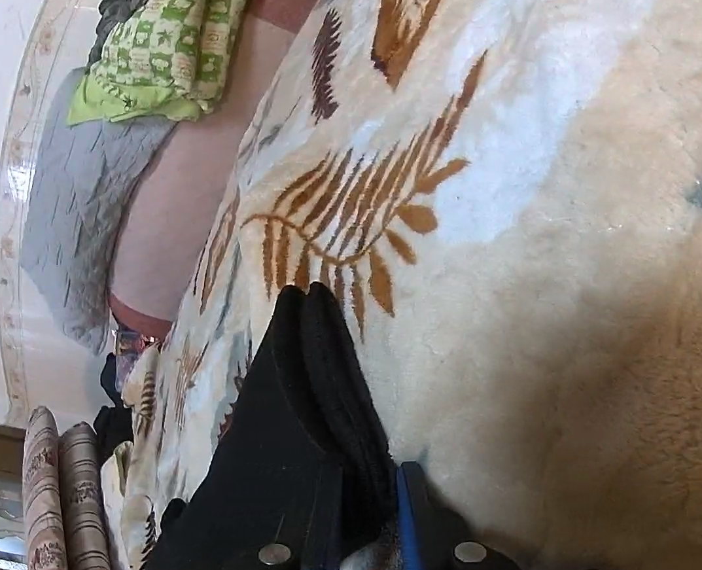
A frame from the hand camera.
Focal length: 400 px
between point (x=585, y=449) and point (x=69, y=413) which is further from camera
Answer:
point (x=69, y=413)
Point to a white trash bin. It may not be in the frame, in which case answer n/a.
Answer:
n/a
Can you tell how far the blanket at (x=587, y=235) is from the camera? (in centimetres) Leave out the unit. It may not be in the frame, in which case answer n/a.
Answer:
8.2
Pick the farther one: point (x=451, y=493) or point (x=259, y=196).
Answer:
point (x=259, y=196)
